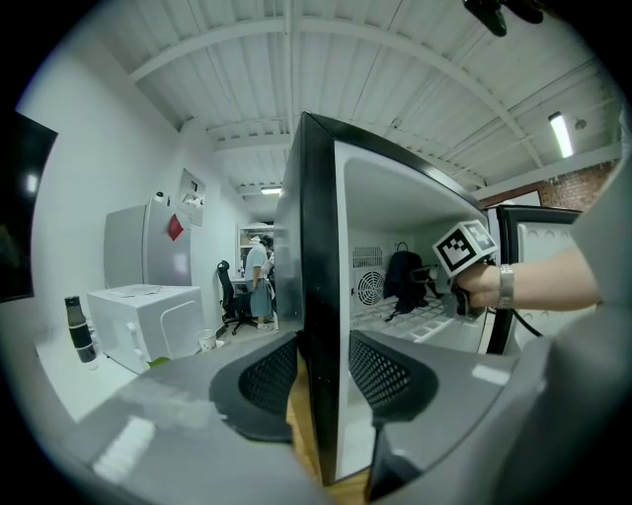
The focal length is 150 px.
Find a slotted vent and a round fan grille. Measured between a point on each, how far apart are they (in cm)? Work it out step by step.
Slotted vent: pixel (365, 256), depth ≈ 34.4 cm
Round fan grille: pixel (371, 283), depth ≈ 33.7 cm
Difference in the image plane ≈ 6.4 cm
Depth difference = 34.4 - 33.7 = 0.7 cm
Straight-line distance = √(difference in the image plane² + depth difference²) = √(6.4² + 0.7²) = 6.4 cm
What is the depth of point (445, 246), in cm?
20.2
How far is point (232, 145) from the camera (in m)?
1.753
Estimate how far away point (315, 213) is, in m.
0.079
